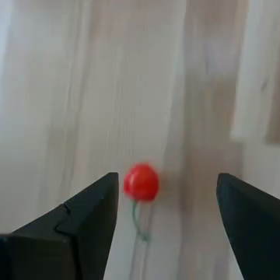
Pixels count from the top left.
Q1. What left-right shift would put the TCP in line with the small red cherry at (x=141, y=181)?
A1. 0.016 m left

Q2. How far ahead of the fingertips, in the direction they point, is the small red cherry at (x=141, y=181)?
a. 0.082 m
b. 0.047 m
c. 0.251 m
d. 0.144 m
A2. b

